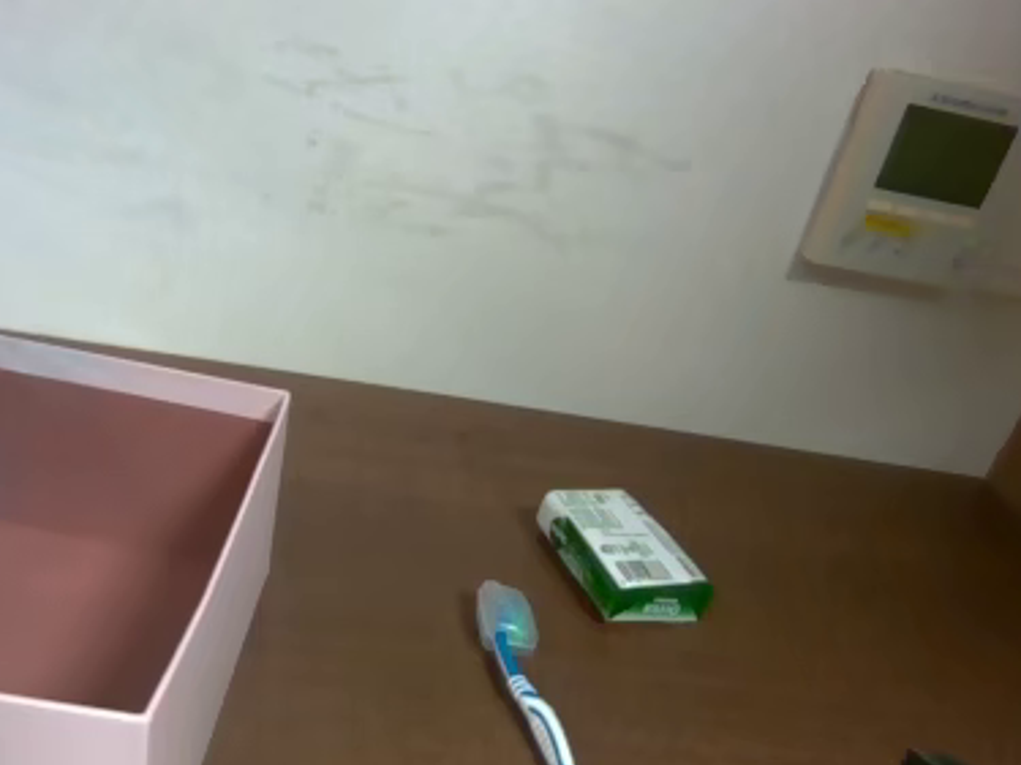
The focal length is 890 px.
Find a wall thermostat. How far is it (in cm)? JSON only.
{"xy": [929, 216], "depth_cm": 59.7}
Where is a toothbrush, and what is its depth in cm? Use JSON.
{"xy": [505, 613], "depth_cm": 39.5}
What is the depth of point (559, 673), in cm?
38.8
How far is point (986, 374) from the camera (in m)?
0.67
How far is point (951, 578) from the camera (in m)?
0.55
